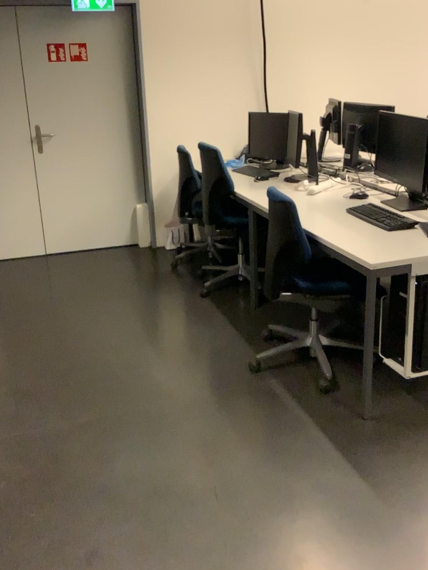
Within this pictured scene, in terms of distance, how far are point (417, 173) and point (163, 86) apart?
2.56 meters

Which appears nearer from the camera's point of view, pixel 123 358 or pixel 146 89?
pixel 123 358

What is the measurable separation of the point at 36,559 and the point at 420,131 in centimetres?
251

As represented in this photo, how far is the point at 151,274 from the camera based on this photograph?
463 centimetres

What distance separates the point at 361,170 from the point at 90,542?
10.4 feet

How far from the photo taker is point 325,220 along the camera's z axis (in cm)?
305

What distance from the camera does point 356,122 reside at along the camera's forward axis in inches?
174

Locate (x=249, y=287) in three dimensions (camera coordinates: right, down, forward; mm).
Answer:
(246, 21, 4125)

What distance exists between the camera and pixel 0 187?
4.92 meters

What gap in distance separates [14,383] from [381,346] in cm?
182

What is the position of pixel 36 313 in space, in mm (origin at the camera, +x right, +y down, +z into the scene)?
(-1150, 182, 3948)

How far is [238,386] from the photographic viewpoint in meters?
3.00

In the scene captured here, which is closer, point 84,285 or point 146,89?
point 84,285

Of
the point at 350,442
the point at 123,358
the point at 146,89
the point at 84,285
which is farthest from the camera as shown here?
the point at 146,89

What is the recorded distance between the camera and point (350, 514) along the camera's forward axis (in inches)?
83.8

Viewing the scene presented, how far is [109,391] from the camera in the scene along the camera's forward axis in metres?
2.98

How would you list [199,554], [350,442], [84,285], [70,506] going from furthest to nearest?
[84,285], [350,442], [70,506], [199,554]

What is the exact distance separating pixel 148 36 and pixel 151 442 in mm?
3389

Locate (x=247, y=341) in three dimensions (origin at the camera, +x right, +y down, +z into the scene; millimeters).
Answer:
(192, 325, 3493)

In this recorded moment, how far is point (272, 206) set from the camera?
2.86 meters

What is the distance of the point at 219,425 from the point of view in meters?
2.69

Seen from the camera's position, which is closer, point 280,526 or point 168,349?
point 280,526

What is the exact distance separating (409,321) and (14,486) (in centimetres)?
173
